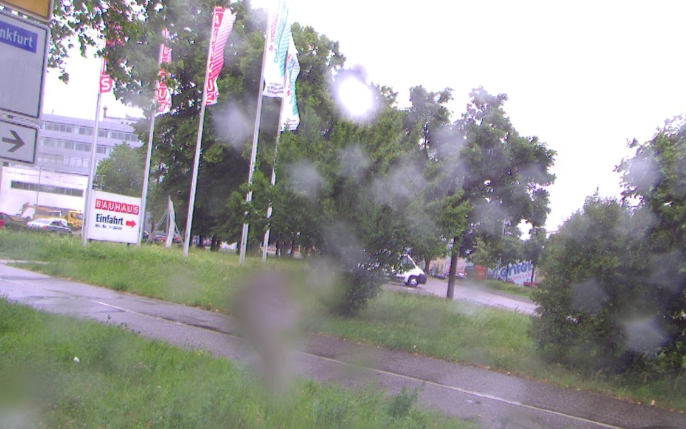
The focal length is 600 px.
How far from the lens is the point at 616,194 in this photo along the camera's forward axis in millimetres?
10507

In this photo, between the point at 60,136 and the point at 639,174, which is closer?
the point at 60,136

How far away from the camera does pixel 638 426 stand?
6.49 metres

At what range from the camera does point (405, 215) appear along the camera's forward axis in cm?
1260

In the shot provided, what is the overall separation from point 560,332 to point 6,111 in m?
8.41

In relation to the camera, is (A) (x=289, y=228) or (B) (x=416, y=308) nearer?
(A) (x=289, y=228)

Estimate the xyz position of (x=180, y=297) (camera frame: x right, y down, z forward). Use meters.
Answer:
(-3.71, 1.84, 13.98)

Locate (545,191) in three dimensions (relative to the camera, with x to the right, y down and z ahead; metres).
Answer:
(7.16, -0.77, 20.85)

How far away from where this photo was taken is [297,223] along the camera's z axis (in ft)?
44.3

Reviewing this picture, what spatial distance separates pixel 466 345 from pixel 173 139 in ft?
152

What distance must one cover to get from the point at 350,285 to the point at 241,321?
8.90 ft

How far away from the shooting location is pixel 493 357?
31.8 feet

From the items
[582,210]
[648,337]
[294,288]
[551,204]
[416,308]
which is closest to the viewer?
[648,337]

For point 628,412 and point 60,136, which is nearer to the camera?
point 628,412

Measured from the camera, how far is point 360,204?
1392 centimetres

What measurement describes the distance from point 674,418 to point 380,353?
4430 millimetres

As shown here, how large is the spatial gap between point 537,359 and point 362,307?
4290 millimetres

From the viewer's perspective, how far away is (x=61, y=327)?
818 centimetres

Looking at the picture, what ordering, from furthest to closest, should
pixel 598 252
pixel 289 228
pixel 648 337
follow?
pixel 289 228 > pixel 598 252 > pixel 648 337

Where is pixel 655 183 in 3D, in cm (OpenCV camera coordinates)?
(509, -49, 949)

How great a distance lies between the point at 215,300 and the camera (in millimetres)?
13752

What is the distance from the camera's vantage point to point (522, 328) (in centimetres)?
1304

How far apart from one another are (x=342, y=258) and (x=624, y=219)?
624cm
